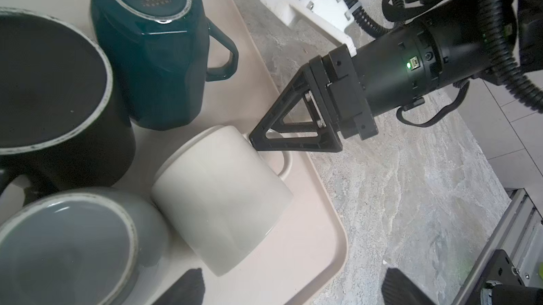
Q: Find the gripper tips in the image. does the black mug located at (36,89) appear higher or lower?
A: higher
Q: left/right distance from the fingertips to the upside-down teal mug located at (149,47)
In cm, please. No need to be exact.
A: 9 to the left
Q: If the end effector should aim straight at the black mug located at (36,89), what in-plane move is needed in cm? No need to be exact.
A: 13 to the left / 6 up
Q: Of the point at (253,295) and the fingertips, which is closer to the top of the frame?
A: the fingertips
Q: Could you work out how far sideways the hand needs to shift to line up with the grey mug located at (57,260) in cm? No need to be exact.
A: 10 to the left
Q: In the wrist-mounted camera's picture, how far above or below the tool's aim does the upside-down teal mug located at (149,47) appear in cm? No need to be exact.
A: 7 up
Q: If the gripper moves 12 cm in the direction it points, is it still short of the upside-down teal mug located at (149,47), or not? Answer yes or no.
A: no
